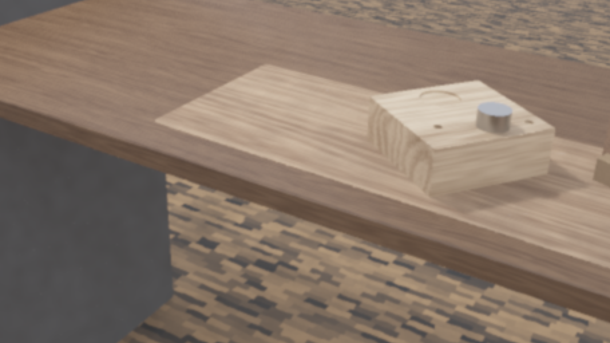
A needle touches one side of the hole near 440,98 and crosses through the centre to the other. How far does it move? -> 50 mm
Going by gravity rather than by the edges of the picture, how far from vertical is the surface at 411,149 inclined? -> 0°
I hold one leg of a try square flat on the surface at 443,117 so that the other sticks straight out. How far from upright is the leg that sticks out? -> 0°
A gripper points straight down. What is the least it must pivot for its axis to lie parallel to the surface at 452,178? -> 0°
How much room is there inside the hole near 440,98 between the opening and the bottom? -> 3 mm
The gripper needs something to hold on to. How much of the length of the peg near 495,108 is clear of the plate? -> 21 mm
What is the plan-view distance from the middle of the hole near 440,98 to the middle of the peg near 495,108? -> 89 mm
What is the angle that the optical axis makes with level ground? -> 29°
